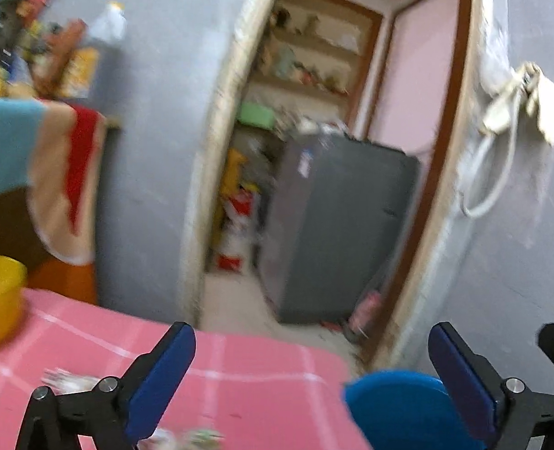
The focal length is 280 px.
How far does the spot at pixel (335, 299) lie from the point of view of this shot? It's roughly 1230 millimetres from the lens.
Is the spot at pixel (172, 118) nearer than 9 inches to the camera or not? no
